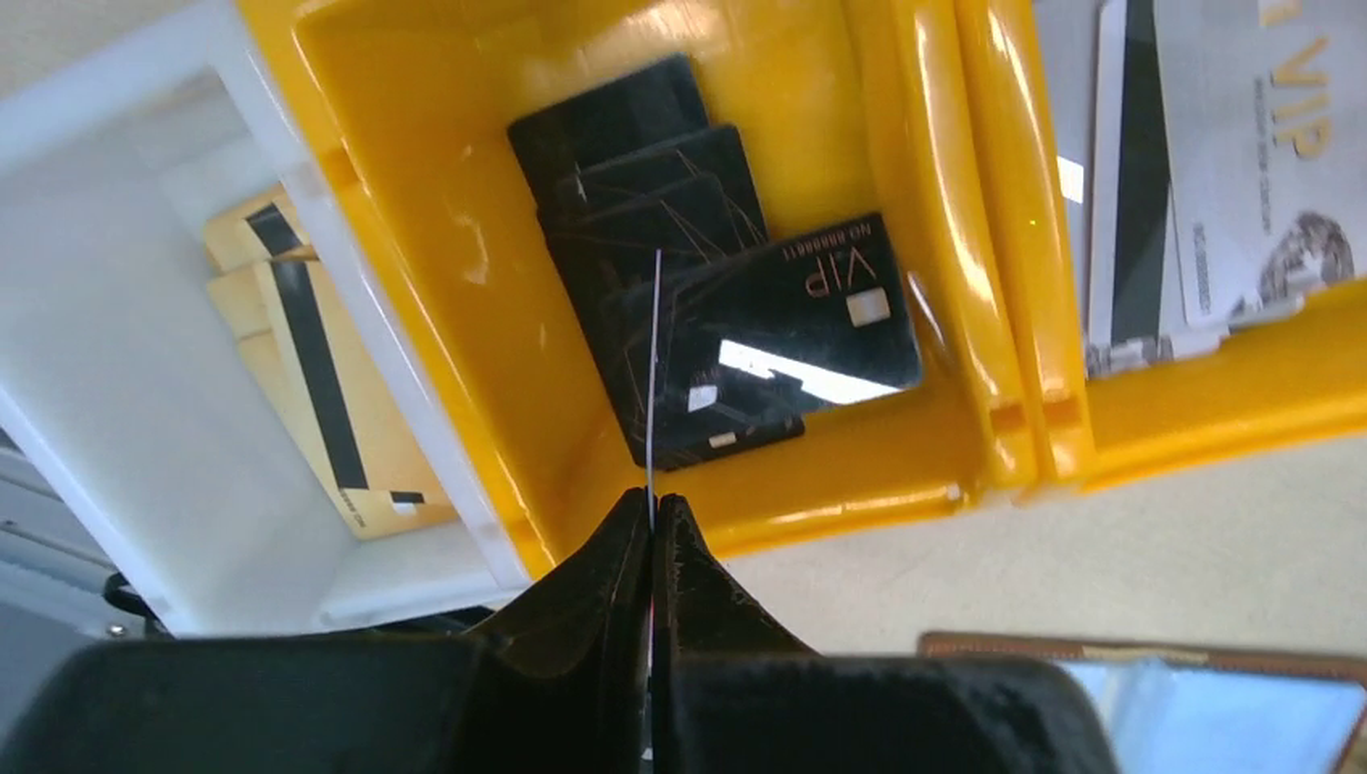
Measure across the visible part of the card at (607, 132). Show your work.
Real size ≈ 5.5 cm
Edges: (522, 169), (700, 93)
Size in the image = sqrt((700 - 522)^2 + (169 - 93)^2) = 194 px
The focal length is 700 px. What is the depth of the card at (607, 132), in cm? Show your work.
Depth = focal length * real size / size in the image = 700 * 5.5 / 194 = 19.8 cm
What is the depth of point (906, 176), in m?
0.140
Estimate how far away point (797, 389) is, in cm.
21.1
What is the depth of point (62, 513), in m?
0.289
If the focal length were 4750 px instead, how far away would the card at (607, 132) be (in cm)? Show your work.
Depth = focal length * real size / size in the image = 4750 * 5.5 / 194 = 134.7 cm
